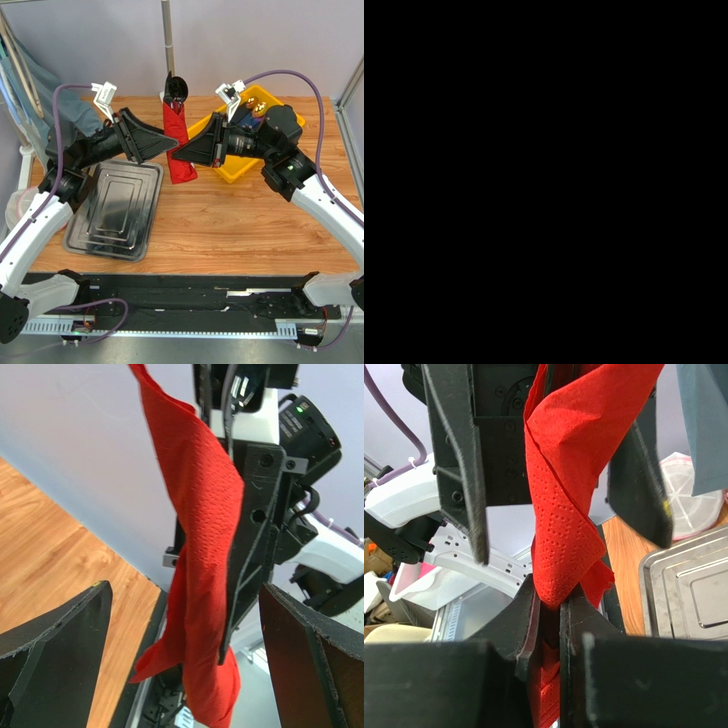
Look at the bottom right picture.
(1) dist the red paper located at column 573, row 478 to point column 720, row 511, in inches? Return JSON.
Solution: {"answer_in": 22.6}
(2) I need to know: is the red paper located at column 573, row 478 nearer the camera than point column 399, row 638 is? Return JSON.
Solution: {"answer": true}
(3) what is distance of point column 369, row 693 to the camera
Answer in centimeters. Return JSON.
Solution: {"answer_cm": 3.1}
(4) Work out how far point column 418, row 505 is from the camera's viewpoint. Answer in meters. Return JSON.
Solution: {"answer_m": 0.406}
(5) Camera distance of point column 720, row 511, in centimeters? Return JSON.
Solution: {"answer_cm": 58.9}
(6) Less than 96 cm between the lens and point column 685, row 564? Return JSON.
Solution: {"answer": true}
